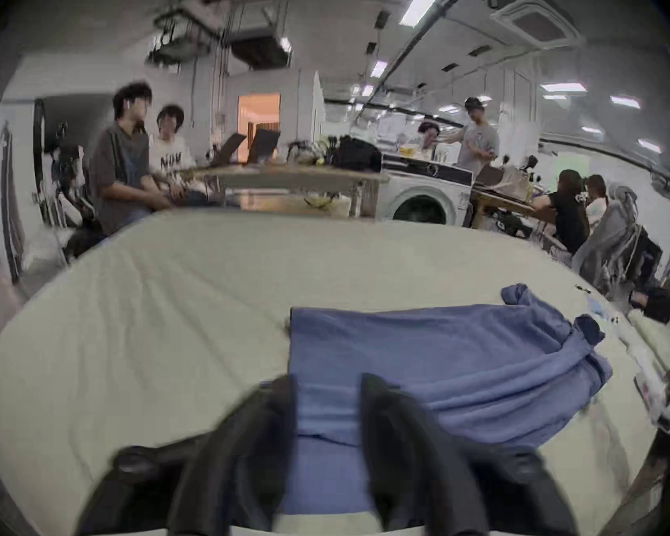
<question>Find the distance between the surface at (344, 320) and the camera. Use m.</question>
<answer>0.329 metres</answer>
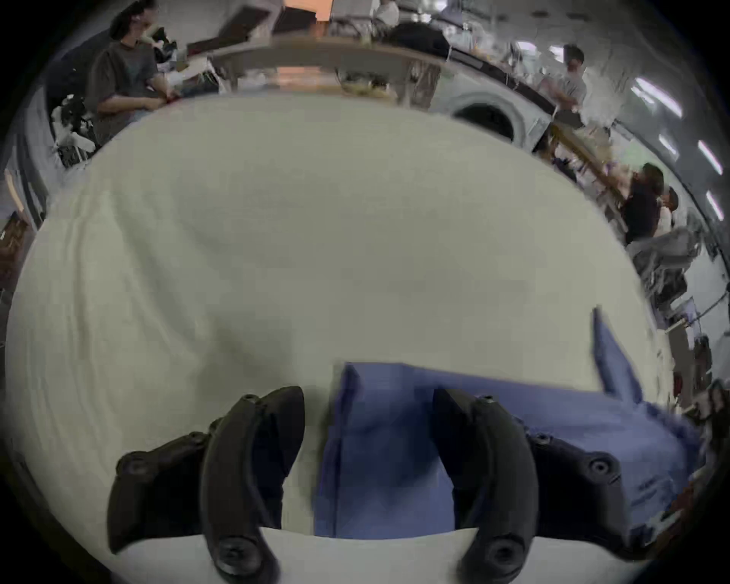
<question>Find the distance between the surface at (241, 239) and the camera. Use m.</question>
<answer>0.106 metres</answer>
